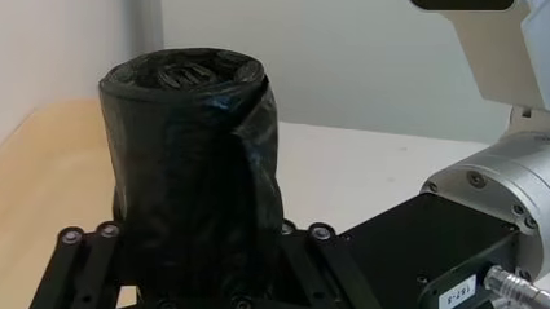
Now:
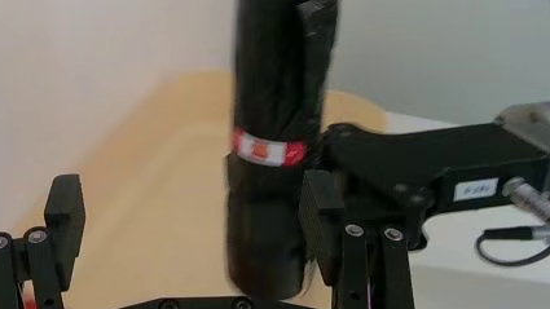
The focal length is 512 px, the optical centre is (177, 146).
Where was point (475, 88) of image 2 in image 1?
[346, 85]
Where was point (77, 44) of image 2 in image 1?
out of view
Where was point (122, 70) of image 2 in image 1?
out of view
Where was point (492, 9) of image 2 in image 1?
[352, 9]
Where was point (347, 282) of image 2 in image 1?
on the gripper
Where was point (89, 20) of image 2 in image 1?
out of view
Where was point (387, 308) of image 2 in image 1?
on the gripper
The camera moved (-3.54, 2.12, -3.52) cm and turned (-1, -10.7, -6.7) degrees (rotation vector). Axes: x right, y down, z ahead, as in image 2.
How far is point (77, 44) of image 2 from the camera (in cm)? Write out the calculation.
In image 1: out of view, so can't triangulate
Depth by eye ≈ 45.6 cm
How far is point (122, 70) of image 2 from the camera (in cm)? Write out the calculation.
In image 1: out of view, so can't triangulate
Depth by eye ≈ 53.4 cm
